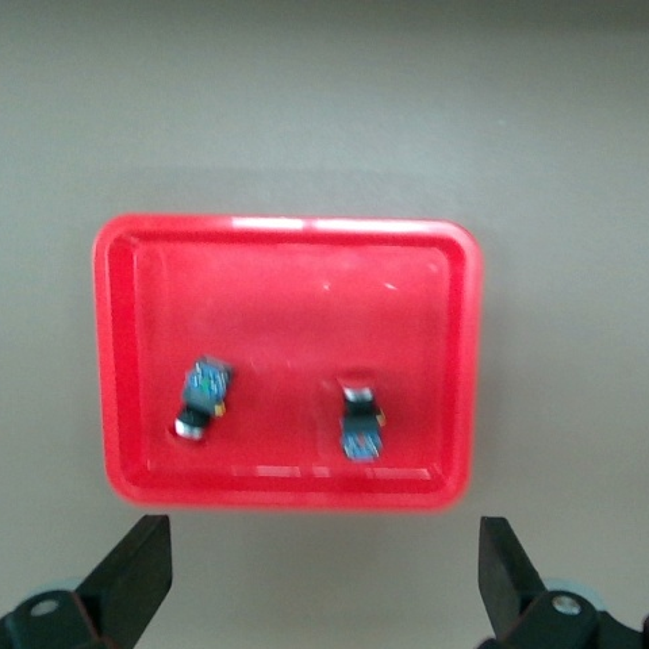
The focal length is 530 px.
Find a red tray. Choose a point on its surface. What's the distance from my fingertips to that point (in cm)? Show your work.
Where the fingertips would meet: pixel (326, 528), depth: about 16.4 cm
Red tray: pixel (308, 304), depth: about 48.1 cm
Ahead = object depth - fingertip depth = 48.1 - 16.4 = 31.7 cm
Right of the fingertips: about -3.6 cm
Down from the fingertips: about -8.6 cm
Straight-line distance = sqrt(ahead^2 + right^2 + down^2) = sqrt(31.7^2 + (-3.6)^2 + (-8.6)^2) = 33.0 cm
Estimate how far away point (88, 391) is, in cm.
49.2
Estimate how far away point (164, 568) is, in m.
0.146
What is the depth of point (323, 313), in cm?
48.3
